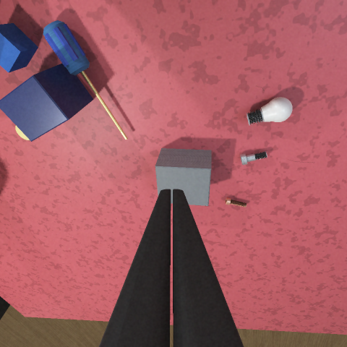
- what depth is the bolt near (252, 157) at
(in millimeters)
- 255 mm
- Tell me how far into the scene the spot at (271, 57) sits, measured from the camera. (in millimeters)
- 206 mm
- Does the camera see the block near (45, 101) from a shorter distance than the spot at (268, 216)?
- yep
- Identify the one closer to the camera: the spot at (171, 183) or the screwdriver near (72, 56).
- the screwdriver near (72, 56)
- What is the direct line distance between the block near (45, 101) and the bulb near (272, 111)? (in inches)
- 7.8 in
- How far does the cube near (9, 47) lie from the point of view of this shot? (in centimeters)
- 20.5 cm
